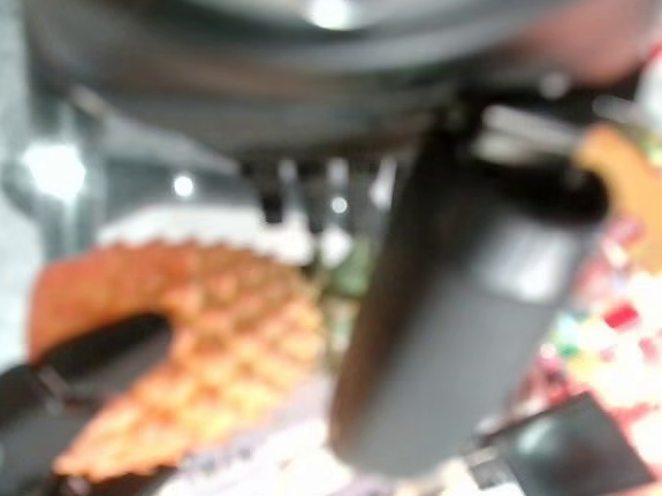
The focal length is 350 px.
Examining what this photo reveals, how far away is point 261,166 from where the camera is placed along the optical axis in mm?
118

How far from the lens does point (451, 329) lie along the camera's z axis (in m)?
0.060

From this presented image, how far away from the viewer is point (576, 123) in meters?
0.046

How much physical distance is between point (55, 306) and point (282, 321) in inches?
3.45

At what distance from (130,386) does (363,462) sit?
8.2cm

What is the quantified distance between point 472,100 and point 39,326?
16.1 centimetres

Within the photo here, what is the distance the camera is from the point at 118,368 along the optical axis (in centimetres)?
11.4

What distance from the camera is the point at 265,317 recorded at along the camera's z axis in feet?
0.513

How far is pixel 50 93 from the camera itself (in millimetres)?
174

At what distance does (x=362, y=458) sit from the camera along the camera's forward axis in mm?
94

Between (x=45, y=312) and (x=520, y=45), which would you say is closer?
(x=520, y=45)

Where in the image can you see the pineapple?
(207,344)

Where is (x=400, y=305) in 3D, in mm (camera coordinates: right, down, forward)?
(13, 11, 65)

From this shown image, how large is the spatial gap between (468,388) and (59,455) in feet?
0.402

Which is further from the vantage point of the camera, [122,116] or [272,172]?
[272,172]

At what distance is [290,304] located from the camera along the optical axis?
167 millimetres

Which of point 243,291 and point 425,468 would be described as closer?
point 425,468

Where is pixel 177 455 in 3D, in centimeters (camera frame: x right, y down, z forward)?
(-6.5, 8.8, 14.5)
